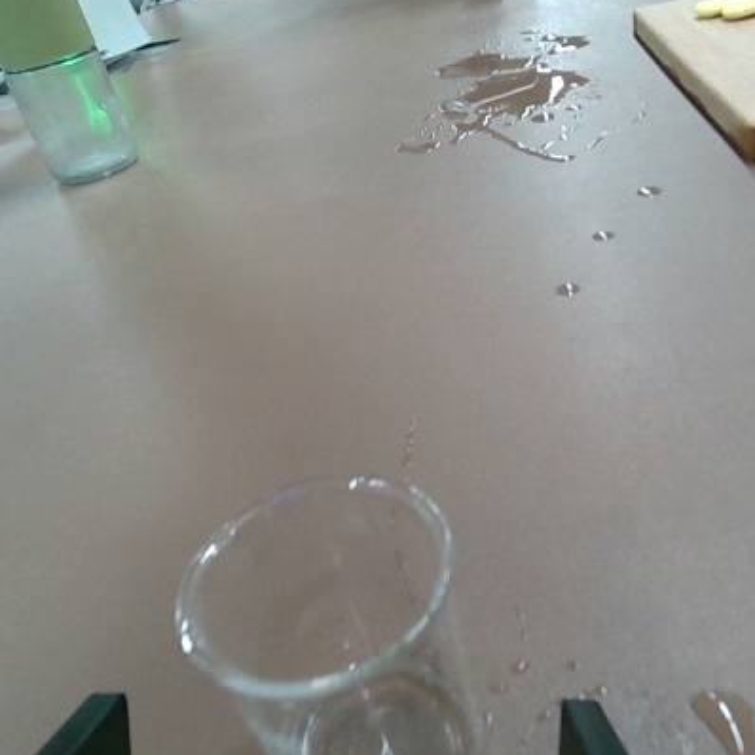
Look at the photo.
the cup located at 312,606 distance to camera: 20 cm
